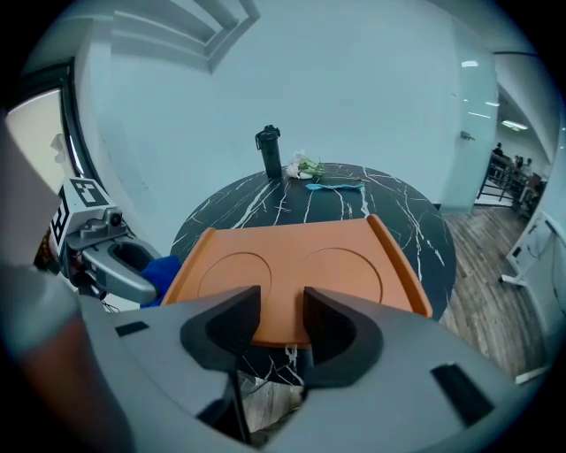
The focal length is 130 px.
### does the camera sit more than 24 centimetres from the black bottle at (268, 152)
yes

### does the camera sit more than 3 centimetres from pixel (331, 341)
yes

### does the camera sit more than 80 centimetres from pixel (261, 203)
no

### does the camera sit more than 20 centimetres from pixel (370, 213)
yes

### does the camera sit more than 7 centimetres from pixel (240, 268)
yes

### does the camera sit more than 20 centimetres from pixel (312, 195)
yes

